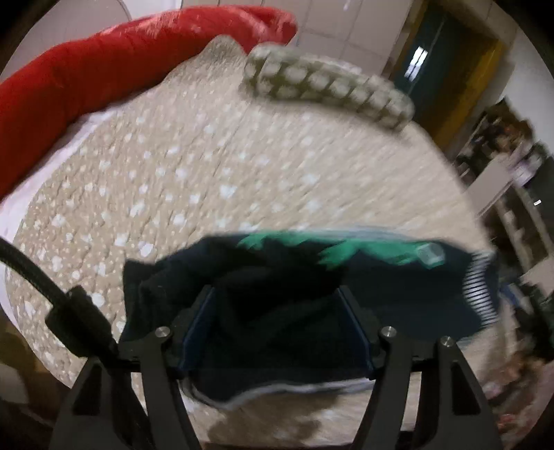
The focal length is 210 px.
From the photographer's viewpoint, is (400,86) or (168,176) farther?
(400,86)

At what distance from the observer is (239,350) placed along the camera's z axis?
0.372ft

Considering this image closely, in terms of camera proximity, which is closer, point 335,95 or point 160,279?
point 160,279

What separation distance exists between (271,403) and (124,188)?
0.760 ft

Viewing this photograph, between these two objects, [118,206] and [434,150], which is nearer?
[118,206]

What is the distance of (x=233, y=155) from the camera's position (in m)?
0.233

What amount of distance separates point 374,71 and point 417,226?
209.2cm

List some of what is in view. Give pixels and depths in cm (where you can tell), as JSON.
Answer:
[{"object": "red bolster", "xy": [87, 76]}, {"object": "beige quilted bed", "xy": [208, 166], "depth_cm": 21.5}]

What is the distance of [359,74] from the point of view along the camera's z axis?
41.9 cm

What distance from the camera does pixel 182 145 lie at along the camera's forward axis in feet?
0.747

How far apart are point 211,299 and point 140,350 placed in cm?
5.0

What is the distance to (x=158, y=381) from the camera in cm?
4.7

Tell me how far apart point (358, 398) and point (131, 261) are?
210 millimetres

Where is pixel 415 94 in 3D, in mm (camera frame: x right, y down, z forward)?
(1986, -1966, 2057)

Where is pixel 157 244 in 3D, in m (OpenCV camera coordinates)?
(-0.096, 0.009, 0.154)

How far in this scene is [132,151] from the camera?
0.672ft

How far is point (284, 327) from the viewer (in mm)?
125

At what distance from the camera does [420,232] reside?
239 mm
